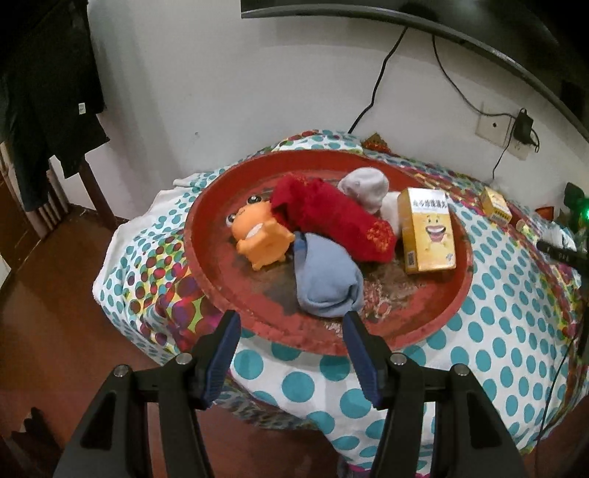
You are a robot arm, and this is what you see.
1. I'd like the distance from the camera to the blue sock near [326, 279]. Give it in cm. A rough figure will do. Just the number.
17
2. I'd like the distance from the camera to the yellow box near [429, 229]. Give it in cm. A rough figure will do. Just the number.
19
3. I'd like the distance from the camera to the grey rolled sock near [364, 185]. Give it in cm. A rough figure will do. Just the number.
19
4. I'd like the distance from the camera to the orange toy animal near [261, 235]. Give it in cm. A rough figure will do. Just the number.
19
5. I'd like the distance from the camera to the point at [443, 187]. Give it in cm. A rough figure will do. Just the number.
35
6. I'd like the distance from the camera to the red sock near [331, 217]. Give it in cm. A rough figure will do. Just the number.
20
